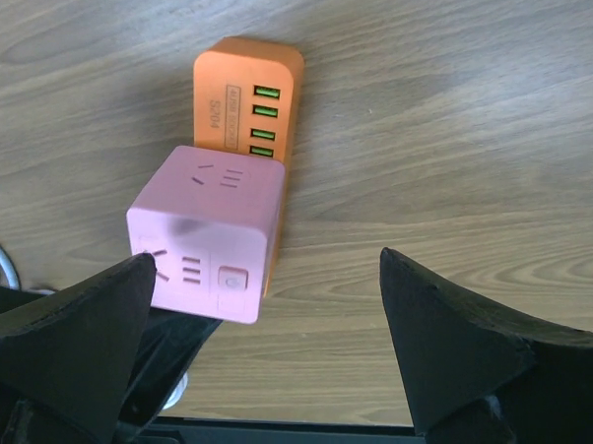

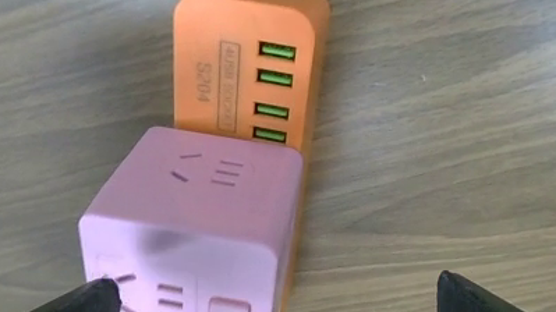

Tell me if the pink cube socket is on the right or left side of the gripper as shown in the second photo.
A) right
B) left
B) left

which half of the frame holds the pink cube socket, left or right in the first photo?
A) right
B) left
B) left

